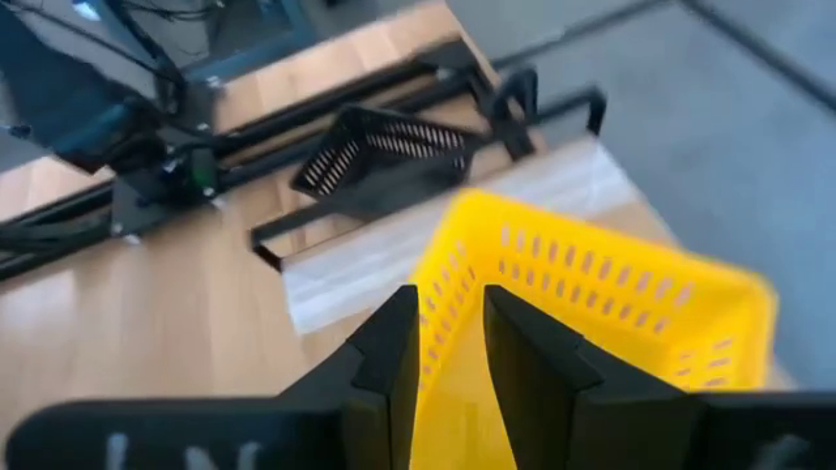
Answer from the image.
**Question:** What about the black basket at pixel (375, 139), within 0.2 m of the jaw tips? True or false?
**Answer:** false

